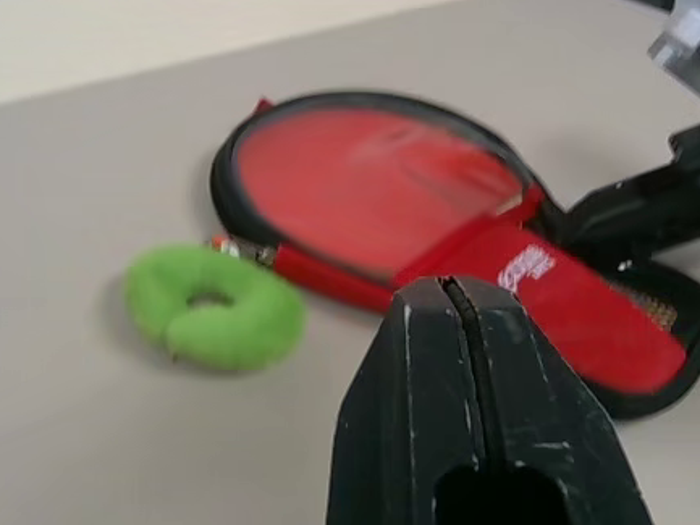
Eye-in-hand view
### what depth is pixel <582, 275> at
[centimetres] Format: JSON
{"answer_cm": 28.4}

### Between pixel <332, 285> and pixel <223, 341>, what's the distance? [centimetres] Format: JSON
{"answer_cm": 6.4}

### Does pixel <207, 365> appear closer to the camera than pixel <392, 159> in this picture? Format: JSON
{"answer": true}

